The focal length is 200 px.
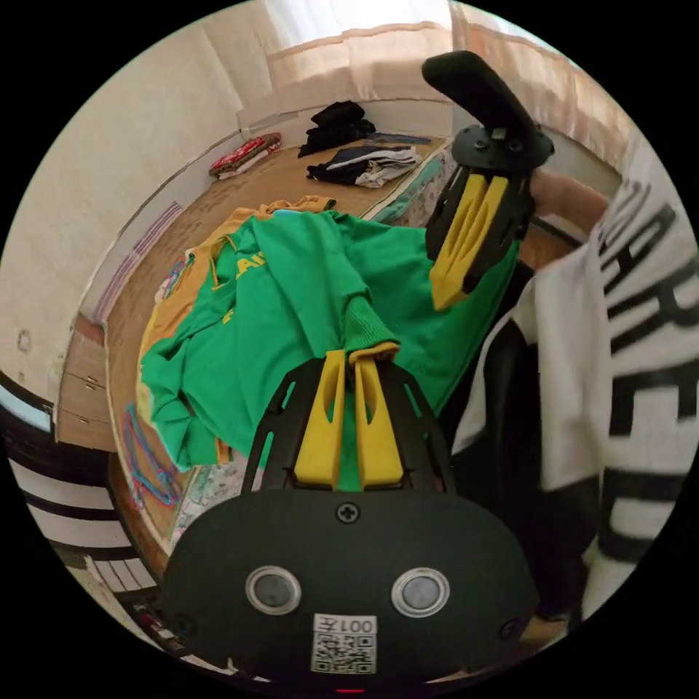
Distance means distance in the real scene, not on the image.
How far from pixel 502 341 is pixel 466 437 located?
0.08 metres

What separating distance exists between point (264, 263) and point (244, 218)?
32.2 cm

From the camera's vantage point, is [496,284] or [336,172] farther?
[336,172]

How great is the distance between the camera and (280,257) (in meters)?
0.37

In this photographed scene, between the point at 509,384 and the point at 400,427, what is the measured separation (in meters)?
0.11

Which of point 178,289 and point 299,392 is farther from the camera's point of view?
point 178,289

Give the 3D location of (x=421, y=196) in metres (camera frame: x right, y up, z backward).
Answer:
(0.259, 0.594, -0.618)

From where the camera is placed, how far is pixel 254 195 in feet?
2.47

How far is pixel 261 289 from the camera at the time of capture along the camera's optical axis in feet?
1.15

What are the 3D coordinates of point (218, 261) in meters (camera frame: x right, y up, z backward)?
(-0.353, 0.240, -0.431)

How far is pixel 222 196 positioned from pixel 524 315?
63.53 inches

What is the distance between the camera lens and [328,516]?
1.76 inches

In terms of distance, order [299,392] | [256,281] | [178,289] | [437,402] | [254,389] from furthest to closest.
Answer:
[178,289] → [256,281] → [254,389] → [437,402] → [299,392]

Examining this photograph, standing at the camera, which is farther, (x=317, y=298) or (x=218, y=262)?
(x=218, y=262)

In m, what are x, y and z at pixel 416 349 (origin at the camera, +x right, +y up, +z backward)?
(0.076, 0.005, -0.241)

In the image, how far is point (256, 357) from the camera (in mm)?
300

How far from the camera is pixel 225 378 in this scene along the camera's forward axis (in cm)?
29.1

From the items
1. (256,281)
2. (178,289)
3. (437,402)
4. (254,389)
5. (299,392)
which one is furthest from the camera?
(178,289)

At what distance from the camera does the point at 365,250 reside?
33.8 centimetres

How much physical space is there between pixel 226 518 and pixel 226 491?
554 millimetres

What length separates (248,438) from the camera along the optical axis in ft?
0.92

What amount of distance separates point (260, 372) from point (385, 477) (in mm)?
276

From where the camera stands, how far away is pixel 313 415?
8.1 cm
